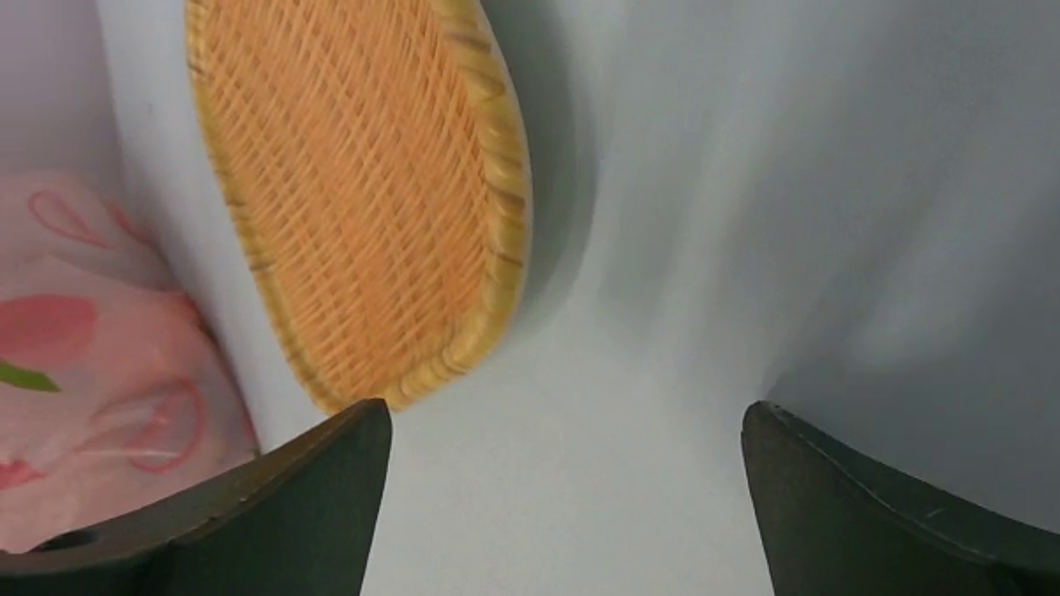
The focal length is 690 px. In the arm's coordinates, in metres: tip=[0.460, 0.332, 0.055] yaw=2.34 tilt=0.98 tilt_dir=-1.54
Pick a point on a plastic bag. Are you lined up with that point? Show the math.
Plastic bag: at (124, 415)
Spot straight below the gripper: (663, 375)
Error right in the picture: about -0.367 m
Error up in the picture: about -0.108 m
Picture right, in the arm's axes = (cos(yaw), sin(yaw)) = (cos(2.34), sin(2.34)) = (-0.696, 0.718)
Picture up, in the arm's axes = (-sin(yaw), cos(yaw)) = (-0.718, -0.696)
Move = error right * picture right + error up * picture up = -0.367 * (-0.696, 0.718) + (-0.108) * (-0.718, -0.696) = (0.333, -0.188) m
New position = tip + move = (0.460, 0.332) + (0.333, -0.188) = (0.793, 0.144) m
Distance to move = sqrt(0.333^2 + (-0.188)^2) = 0.382 m
Lined up (within 0.02 m)? 0.382 >= 0.02, so no
